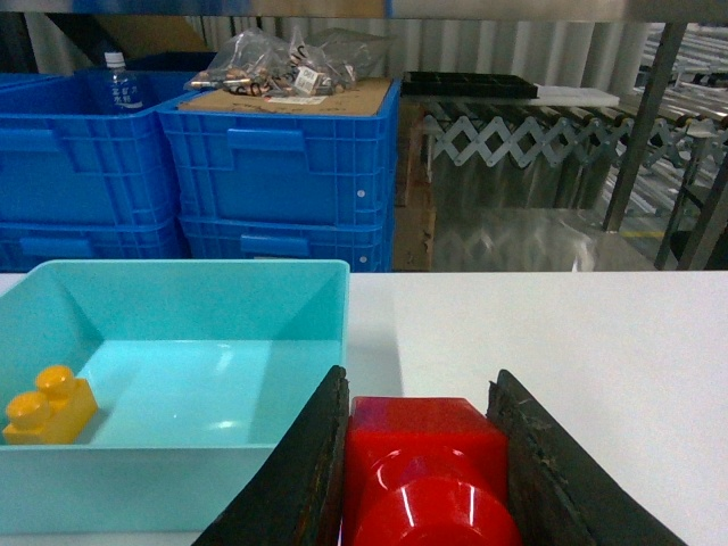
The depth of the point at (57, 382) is 38 centimeters.
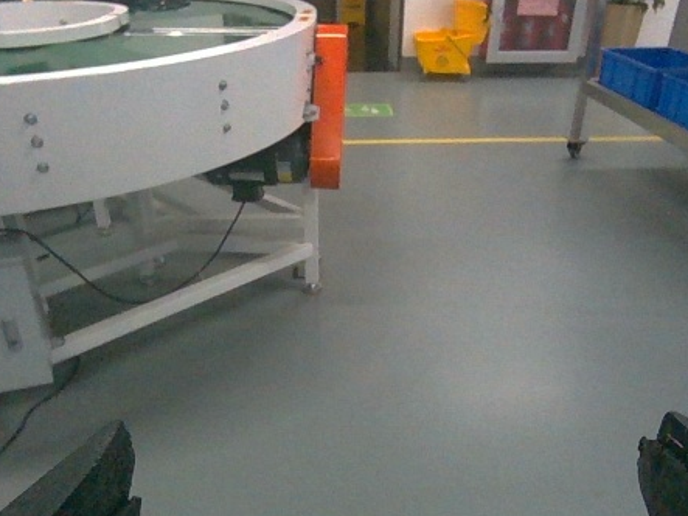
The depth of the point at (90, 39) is 169 centimeters.
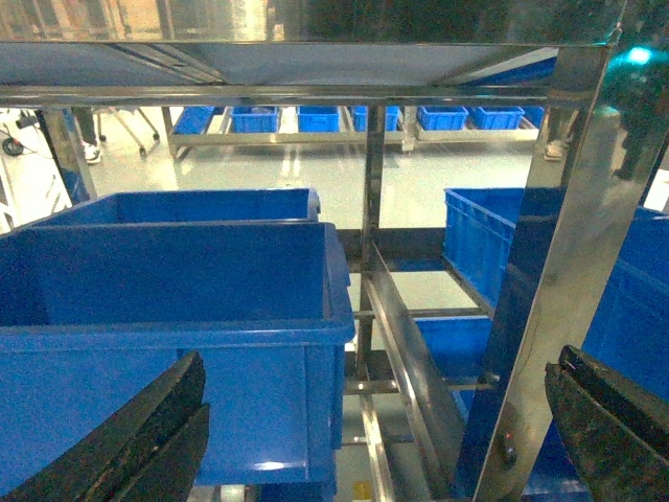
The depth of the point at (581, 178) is 17 centimeters.
